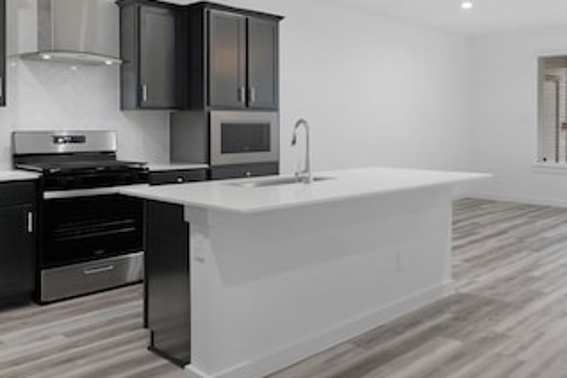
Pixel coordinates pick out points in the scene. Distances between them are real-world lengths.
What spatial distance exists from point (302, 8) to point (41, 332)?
14.8 ft

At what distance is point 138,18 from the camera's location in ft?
16.5

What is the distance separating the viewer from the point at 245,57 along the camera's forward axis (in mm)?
5380

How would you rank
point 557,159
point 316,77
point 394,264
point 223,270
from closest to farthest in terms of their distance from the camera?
point 223,270 → point 394,264 → point 316,77 → point 557,159

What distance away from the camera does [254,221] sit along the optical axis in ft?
9.62

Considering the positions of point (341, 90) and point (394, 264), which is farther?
point (341, 90)

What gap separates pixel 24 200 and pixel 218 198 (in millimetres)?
2138

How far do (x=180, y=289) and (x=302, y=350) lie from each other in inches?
28.7

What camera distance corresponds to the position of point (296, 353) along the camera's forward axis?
10.4ft

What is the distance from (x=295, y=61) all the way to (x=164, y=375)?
4412 mm

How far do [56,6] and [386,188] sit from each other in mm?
3060

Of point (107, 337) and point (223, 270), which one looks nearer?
point (223, 270)

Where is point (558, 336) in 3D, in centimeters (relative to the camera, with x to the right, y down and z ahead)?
(167, 90, 323)

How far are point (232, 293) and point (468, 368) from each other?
129 cm

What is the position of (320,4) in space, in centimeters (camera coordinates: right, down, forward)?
(47, -235, 690)

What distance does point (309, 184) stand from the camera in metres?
3.43

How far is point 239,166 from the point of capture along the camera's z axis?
5475mm

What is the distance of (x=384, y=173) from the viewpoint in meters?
4.04

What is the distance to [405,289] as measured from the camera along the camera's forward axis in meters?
3.80

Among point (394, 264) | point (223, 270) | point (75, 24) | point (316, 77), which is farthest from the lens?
point (316, 77)

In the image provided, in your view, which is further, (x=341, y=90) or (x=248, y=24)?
(x=341, y=90)

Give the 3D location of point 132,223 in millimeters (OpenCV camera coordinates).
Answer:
(-1169, 256, 4854)

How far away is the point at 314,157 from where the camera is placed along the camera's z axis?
7.01 m
